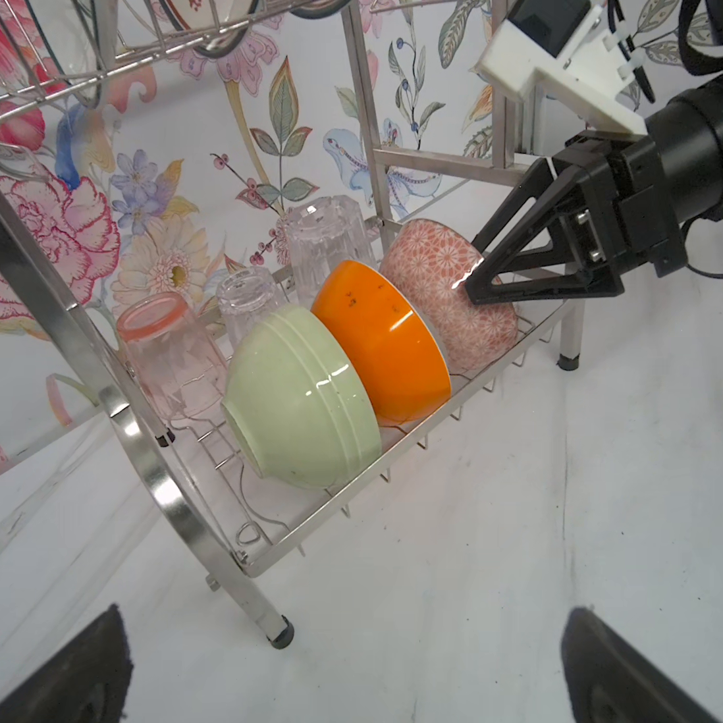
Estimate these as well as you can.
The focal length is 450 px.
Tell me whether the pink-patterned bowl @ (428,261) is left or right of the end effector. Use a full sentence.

To grasp the pink-patterned bowl @ (428,261), the jaws have to slide right.

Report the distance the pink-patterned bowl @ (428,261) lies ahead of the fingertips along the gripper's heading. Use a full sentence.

Ignoring sideways offset, the pink-patterned bowl @ (428,261) is ahead of the fingertips along the gripper's axis by 23 centimeters.

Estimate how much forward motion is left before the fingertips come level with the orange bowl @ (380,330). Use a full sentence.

Depth-wise, along the approach, the orange bowl @ (380,330) lies in front of the fingers by 18 centimeters.

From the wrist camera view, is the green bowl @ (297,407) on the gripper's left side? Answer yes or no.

Yes.

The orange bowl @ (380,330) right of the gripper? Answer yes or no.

Yes.

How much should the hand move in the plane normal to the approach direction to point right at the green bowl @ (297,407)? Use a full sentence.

The alignment correction needed for the green bowl @ (297,407) in the end effector's frame is 2 centimeters to the left and 3 centimeters down.

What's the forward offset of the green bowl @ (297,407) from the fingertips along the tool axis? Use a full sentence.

Depth-wise, along the approach, the green bowl @ (297,407) lies in front of the fingers by 15 centimeters.

